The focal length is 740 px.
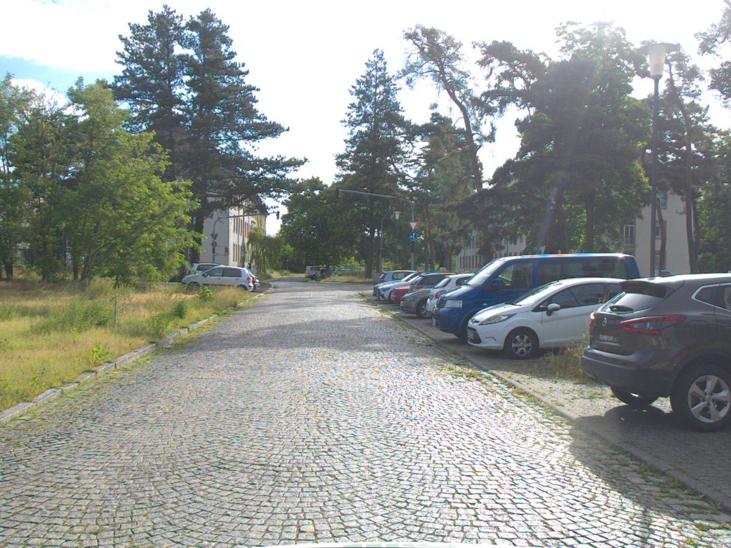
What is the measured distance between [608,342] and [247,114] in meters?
53.2

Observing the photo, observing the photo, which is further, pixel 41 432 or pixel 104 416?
pixel 104 416

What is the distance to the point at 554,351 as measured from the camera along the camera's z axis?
13.1m

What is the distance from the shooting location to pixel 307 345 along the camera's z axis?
14895 millimetres

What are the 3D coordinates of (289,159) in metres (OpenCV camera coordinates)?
(-6.27, -9.01, 60.64)

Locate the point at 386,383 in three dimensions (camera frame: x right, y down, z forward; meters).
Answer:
(0.28, 1.42, 10.04)

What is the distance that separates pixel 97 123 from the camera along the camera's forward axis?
115 feet

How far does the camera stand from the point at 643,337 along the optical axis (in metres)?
7.95

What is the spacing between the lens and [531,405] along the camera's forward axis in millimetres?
9171

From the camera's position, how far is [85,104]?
3643cm

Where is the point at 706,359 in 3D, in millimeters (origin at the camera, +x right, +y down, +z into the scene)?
(3659, 880, 7951)

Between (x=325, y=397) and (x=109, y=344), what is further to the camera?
(x=109, y=344)

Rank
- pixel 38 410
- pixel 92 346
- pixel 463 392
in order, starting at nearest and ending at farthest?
pixel 38 410 < pixel 463 392 < pixel 92 346

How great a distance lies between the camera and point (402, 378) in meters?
10.7

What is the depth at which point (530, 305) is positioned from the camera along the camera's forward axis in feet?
46.6

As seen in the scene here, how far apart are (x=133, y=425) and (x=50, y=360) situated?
389 cm

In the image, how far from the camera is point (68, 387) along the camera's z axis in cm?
948

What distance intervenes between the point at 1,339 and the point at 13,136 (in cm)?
2914

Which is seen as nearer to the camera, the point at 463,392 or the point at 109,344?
the point at 463,392

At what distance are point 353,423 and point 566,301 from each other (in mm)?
9600

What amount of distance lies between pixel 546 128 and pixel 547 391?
3282 centimetres

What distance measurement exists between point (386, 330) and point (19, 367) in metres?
10.5

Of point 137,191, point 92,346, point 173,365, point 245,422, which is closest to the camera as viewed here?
point 245,422
